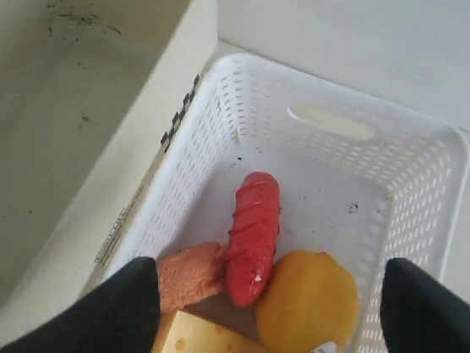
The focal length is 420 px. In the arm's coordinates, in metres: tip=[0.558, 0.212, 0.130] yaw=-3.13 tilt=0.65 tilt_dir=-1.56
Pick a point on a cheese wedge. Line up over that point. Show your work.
Cheese wedge: at (196, 350)
Spot straight below the gripper: (263, 289)
Gap right in the image ≈ -0.035 m
Gap up in the image ≈ -0.033 m
Image right, in the arm's axes = (cos(yaw), sin(yaw)) = (cos(-3.13), sin(-3.13)) = (-1.000, -0.012)
Image up, in the arm's axes = (-sin(yaw), cos(yaw)) = (0.012, -1.000)
Move = gap right × image right + gap up × image up = -0.035 × (-1.000, -0.012) + (-0.033) × (0.012, -1.000) = (0.035, 0.033) m
Target = tip + move = (0.558, 0.212) + (0.035, 0.033) = (0.593, 0.245) m
Distance to move = √(0.035² + 0.033²) = 0.048 m
Already lined up (within 0.02 m)? 0.048 ≥ 0.02, so no
